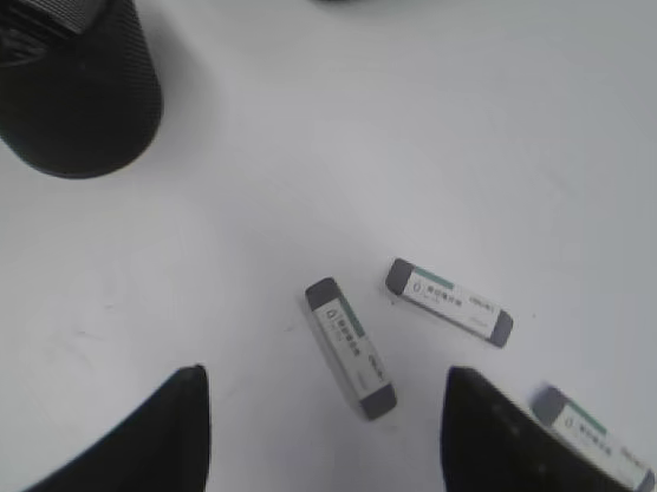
Would the gripper have to move left or right to meet the pen holder at (58, 86)? Answer in a sentence.
Relative to the end effector, the pen holder at (58, 86) falls on the left.
In the wrist cam, what up/down offset separates the end effector's pointing axis from the pen holder at (58, 86)? Answer in a sentence.
To bring the jaws onto the pen holder at (58, 86) vertically in the wrist view, the gripper should travel 2.2in up.
